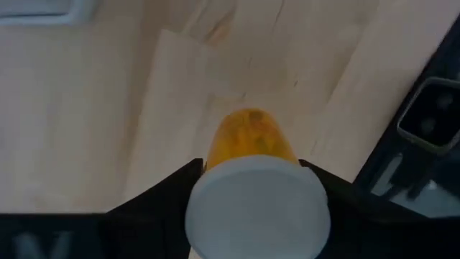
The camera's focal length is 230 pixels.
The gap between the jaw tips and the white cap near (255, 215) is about four centimetres.
